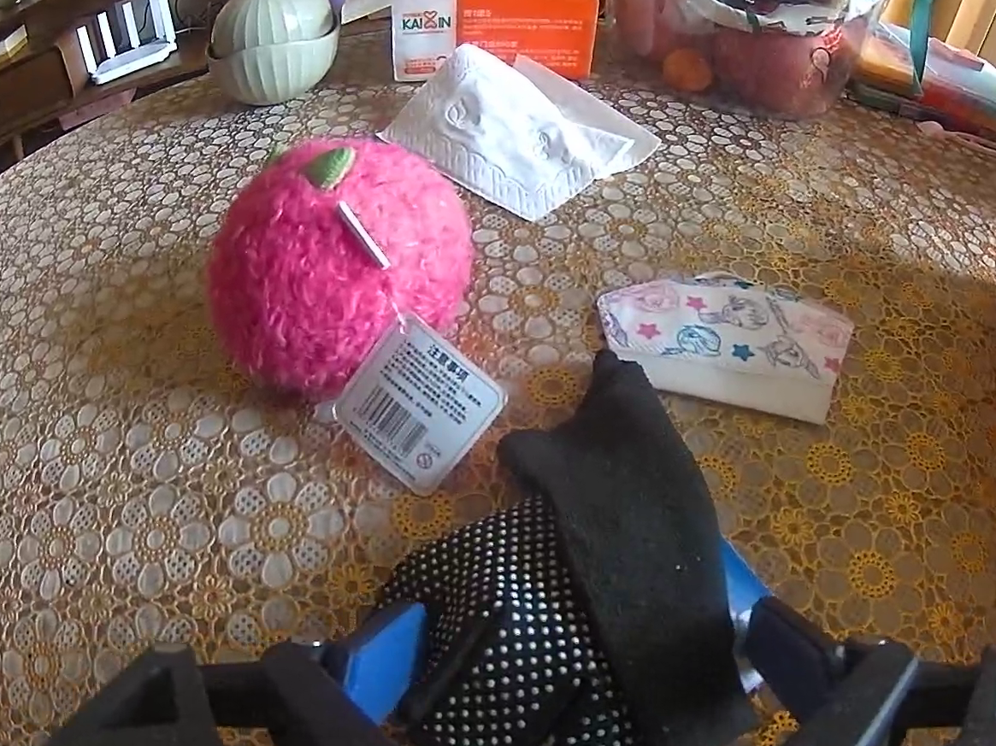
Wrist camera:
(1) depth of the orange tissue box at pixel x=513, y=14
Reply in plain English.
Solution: The orange tissue box at pixel x=513, y=14 sits 31.8 centimetres from the camera.
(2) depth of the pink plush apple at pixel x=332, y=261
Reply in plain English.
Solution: The pink plush apple at pixel x=332, y=261 sits 16.9 centimetres from the camera.
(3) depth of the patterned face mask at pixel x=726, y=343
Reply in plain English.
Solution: The patterned face mask at pixel x=726, y=343 sits 24.7 centimetres from the camera.
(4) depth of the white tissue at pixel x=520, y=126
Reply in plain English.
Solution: The white tissue at pixel x=520, y=126 sits 30.4 centimetres from the camera.
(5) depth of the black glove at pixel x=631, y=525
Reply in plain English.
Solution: The black glove at pixel x=631, y=525 sits 16.4 centimetres from the camera.
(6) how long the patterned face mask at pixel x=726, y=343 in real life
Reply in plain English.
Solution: In the real world, the longest dimension of the patterned face mask at pixel x=726, y=343 is about 10.2 centimetres.
